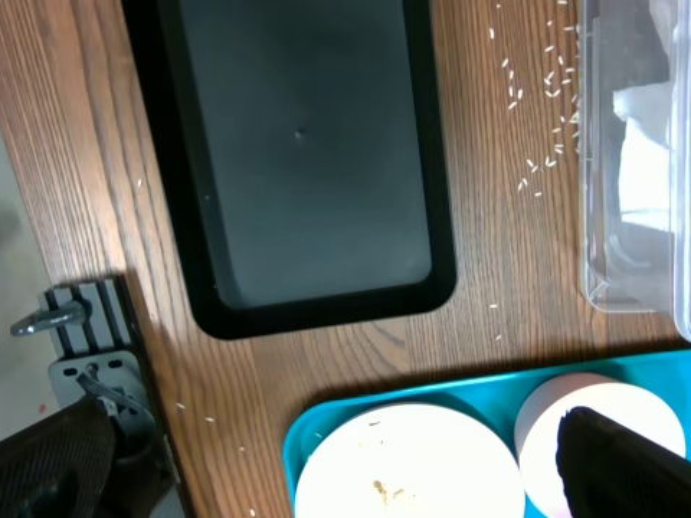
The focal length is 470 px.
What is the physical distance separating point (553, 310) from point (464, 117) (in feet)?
0.547

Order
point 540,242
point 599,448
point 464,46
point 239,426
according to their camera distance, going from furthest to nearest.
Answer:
point 239,426 > point 540,242 > point 464,46 > point 599,448

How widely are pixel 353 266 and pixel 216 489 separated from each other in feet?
0.761

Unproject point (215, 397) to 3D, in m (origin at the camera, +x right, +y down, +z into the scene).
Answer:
(-0.108, 0.115, 0.383)

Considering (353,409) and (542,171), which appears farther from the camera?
(353,409)

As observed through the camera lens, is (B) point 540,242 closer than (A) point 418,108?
No

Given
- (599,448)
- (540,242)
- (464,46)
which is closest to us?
(599,448)

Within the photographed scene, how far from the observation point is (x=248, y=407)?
386 millimetres

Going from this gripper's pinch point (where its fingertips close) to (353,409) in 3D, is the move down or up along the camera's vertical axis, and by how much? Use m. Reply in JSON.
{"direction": "down", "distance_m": 0.090}

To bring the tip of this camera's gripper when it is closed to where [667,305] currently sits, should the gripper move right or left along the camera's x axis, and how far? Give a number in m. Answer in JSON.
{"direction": "right", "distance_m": 0.190}

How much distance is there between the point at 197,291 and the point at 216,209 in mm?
63

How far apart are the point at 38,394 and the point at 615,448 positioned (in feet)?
4.967

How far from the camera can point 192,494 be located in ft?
1.323

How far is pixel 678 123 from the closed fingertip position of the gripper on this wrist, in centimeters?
25.9

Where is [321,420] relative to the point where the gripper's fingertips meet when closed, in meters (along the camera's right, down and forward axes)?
(-0.017, 0.100, 0.291)

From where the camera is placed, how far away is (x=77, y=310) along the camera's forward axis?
0.340 metres

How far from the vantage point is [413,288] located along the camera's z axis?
36.6 centimetres

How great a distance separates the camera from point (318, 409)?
381mm

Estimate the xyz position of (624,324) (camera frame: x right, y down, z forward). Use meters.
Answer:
(0.224, 0.053, 0.376)

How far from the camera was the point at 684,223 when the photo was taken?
0.846 ft

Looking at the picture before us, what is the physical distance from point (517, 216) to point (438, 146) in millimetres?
82

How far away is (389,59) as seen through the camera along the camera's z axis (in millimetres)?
329

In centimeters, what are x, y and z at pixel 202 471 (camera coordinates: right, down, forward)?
(-12.4, 18.3, 39.8)

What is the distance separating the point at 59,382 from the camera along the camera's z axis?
0.346 m

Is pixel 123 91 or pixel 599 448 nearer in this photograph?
pixel 599 448

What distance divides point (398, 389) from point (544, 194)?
7.51 inches

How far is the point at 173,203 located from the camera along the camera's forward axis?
333mm
